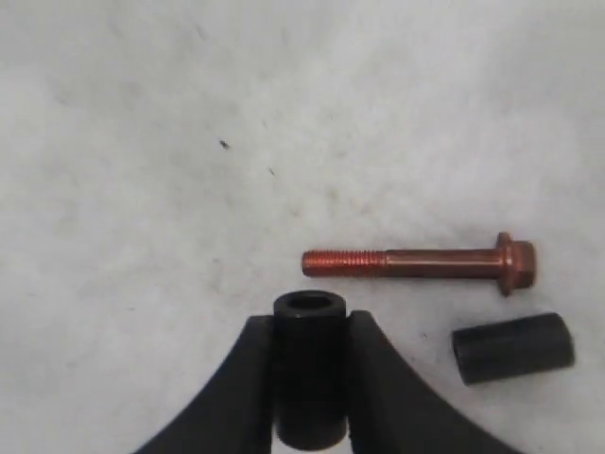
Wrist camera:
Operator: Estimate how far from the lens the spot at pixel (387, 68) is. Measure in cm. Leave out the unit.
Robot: 12.8
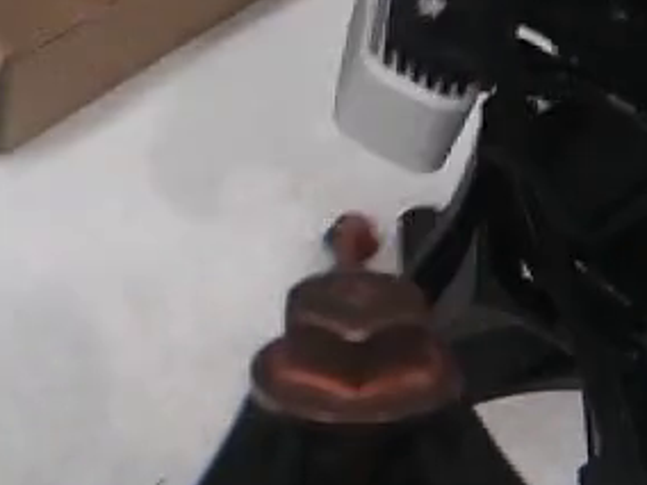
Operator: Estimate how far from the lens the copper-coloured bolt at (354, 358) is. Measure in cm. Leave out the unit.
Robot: 10.5
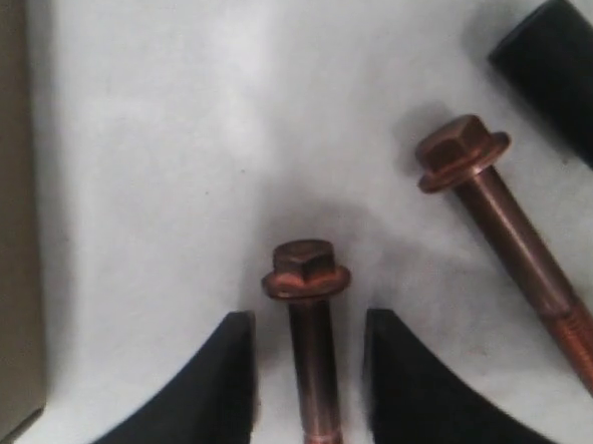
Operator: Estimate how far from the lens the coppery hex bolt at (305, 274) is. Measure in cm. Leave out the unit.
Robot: 10.6
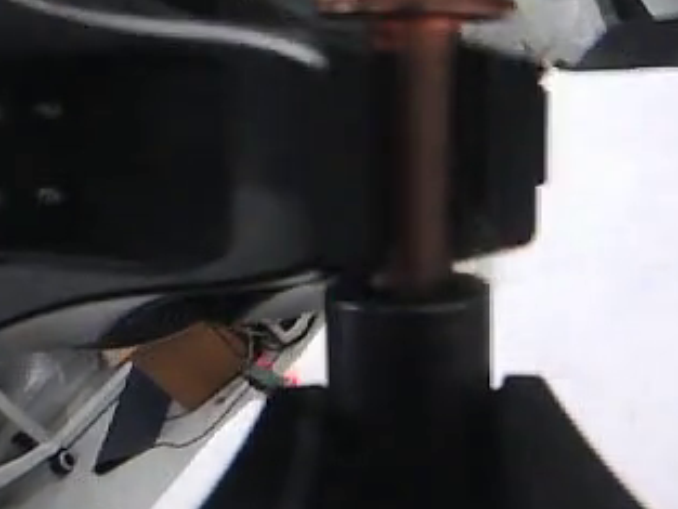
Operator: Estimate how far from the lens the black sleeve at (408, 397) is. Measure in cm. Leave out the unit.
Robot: 11.1
